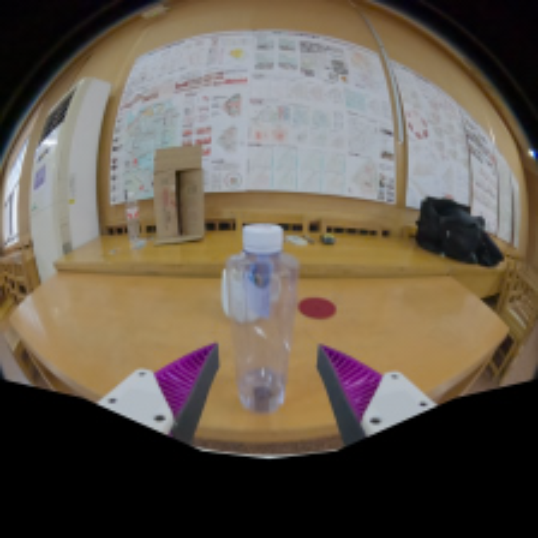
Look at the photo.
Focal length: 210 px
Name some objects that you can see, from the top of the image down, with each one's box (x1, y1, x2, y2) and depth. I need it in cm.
cardboard box: [154, 147, 204, 245]; 83.6 cm
clear plastic bottle: [125, 192, 144, 250]; 77.3 cm
clear plastic bottle: [226, 223, 298, 413]; 16.1 cm
white cup: [221, 269, 281, 322]; 17.5 cm
red round coaster: [298, 298, 336, 319]; 47.4 cm

